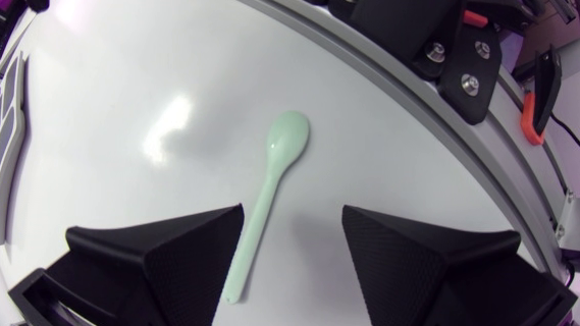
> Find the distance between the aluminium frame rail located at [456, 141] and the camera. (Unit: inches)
5.1 in.
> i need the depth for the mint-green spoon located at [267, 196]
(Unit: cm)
14.6 cm.
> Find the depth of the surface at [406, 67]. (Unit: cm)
11.3 cm.
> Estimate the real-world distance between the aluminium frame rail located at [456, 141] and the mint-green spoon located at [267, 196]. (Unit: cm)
13.5 cm.
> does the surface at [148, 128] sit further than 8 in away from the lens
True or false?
False.
